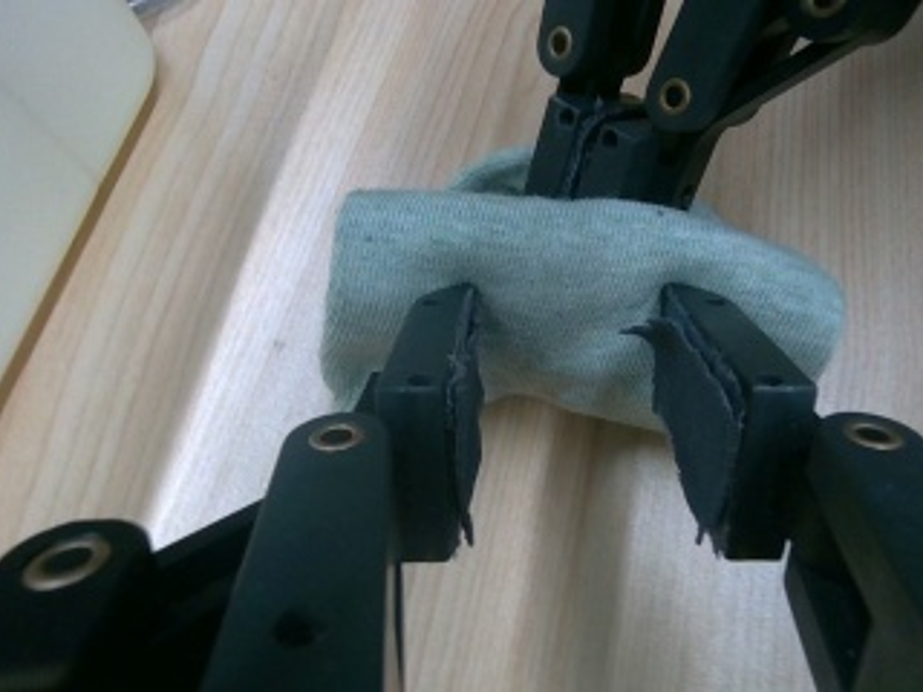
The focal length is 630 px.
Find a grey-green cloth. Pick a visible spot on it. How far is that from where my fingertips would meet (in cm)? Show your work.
Where the fingertips would meet: pixel (552, 319), depth ≈ 10.8 cm
Grey-green cloth: pixel (569, 263), depth ≈ 9.1 cm
Ahead = object depth - fingertip depth = 9.1 - 10.8 = -1.7 cm
Right of the fingertips ≈ 0.2 cm
Down from the fingertips ≈ -0.7 cm
Distance = √(ahead² + right² + down²) = √((-1.7)² + 0.2² + (-0.7)²) = 1.8 cm
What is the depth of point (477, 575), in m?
0.12
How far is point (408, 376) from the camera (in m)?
0.07
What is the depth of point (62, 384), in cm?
14.4
